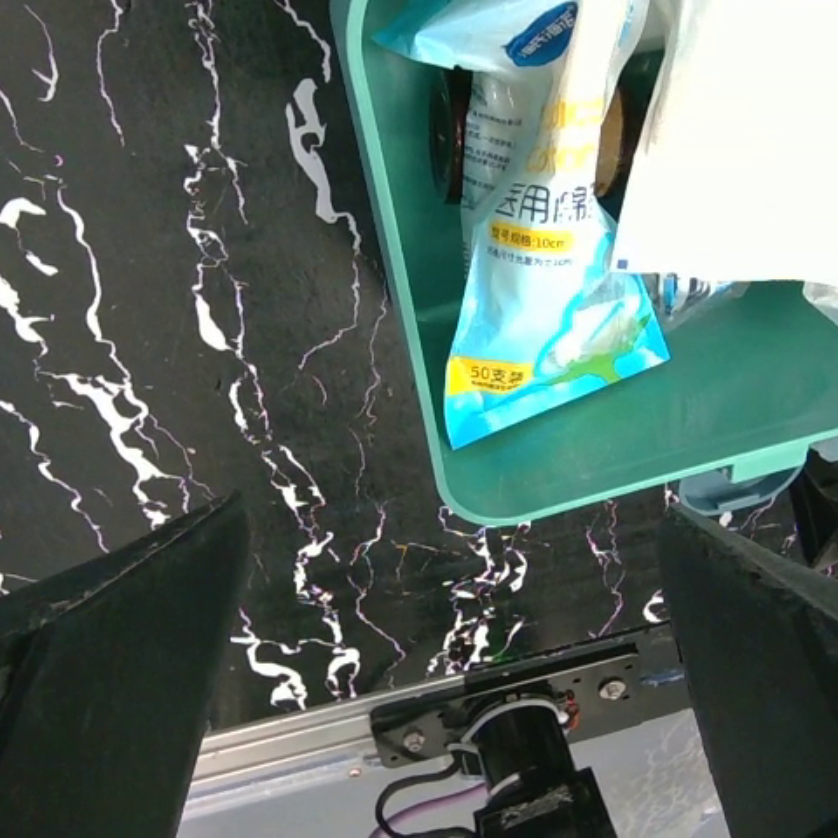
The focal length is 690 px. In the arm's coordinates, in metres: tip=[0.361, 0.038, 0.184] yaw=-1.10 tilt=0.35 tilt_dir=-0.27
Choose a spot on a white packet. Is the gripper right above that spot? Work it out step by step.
White packet: pixel (779, 161)
Where the gripper would land: (360, 243)
Offset right in the picture ≈ 0.116 m
Offset up in the picture ≈ 0.050 m
Picture right, in the arm's axes = (cos(yaw), sin(yaw)) = (cos(-1.10), sin(-1.10)) = (0.454, -0.891)
Picture up, in the arm's axes = (-sin(yaw), cos(yaw)) = (0.891, 0.454)
Move = offset right * picture right + offset up * picture up = 0.116 * (0.454, -0.891) + 0.050 * (0.891, 0.454) = (0.097, -0.081) m
Goal = tip + move = (0.361, 0.038) + (0.097, -0.081) = (0.458, -0.043) m
Distance to move = sqrt(0.097^2 + (-0.081)^2) = 0.126 m
Lined up (within 0.02 m)? 0.126 >= 0.02, so no
